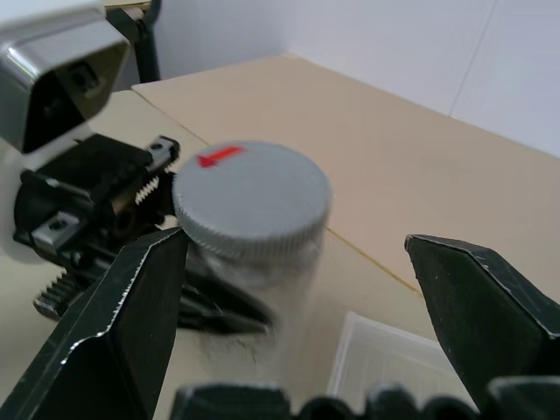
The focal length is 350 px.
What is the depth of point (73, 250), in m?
0.13
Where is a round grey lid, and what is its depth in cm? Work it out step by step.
Position in the image: (251, 200)
Edge pixels: (173, 200), (330, 200)
Size in pixels = 330 − 173 = 157 px
Real size ≈ 4.8 cm
Depth = focal length × real size ÷ size in pixels = 350 × 4.8 ÷ 157 = 10.7 cm
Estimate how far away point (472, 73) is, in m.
0.56
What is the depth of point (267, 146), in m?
0.13
